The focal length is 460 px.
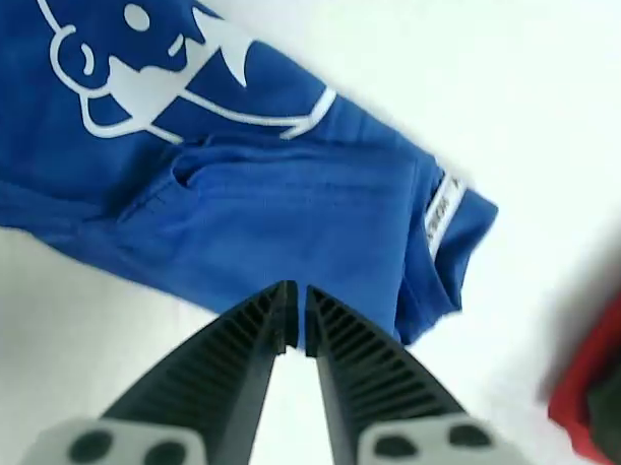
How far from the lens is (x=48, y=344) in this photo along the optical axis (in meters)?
0.22

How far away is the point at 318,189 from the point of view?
0.623 feet

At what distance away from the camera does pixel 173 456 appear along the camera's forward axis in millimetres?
72

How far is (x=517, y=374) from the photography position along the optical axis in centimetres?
22.7

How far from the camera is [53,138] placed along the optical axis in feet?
0.66

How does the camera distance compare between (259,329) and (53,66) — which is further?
(53,66)

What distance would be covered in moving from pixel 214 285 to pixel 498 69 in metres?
0.16

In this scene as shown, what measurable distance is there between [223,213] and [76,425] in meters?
0.12

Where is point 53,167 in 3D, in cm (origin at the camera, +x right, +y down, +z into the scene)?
(-11.1, -2.8, 20.2)

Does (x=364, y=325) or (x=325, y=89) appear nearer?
(x=364, y=325)

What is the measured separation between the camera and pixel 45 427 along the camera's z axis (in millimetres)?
226

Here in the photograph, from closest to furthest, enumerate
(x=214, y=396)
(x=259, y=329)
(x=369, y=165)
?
(x=214, y=396)
(x=259, y=329)
(x=369, y=165)

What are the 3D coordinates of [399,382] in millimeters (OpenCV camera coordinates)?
(18, 30, 93)

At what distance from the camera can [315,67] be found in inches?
7.91

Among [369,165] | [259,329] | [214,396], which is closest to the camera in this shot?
[214,396]

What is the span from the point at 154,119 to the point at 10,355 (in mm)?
132

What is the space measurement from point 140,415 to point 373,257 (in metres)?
0.12

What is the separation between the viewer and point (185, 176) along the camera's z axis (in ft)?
0.62

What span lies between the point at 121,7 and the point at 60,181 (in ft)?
0.25

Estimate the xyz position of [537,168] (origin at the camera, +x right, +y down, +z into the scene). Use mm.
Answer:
(105, -30, 210)

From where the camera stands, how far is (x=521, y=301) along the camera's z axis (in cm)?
22.0

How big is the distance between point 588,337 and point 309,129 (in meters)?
0.17
